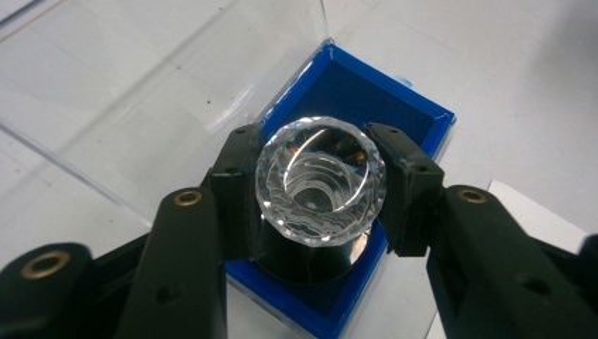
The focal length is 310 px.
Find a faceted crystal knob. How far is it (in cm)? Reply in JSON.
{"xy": [320, 180], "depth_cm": 9.9}
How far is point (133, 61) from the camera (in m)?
0.178
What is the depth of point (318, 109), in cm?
16.0
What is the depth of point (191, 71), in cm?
17.9
